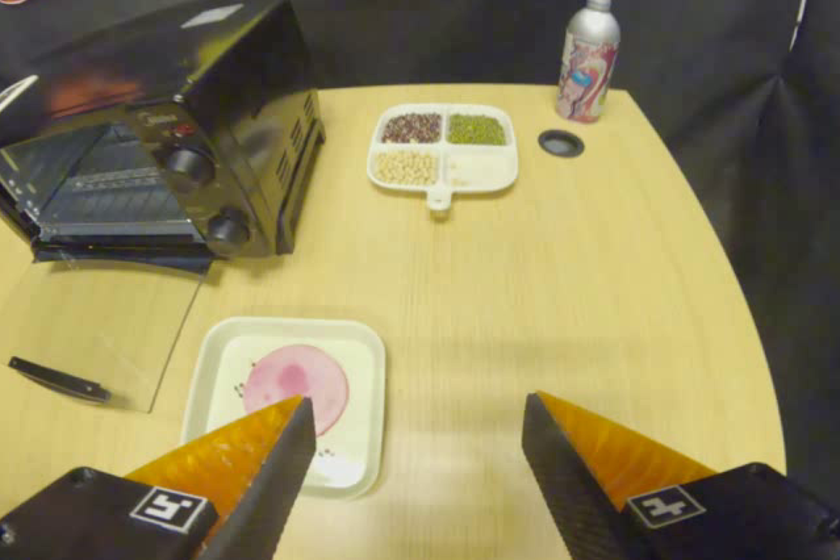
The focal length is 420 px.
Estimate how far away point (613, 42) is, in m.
0.428
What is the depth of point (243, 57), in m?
0.297
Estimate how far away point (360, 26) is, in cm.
59.5
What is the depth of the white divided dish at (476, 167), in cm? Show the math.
Actual size: about 16.6 cm
Opposite edges: (368, 157), (517, 157)
Apparent size = 517 - 368 = 149 px
Distance from the camera = focal length * actual size / apparent size = 420 * 16.6 / 149 = 46.8 cm
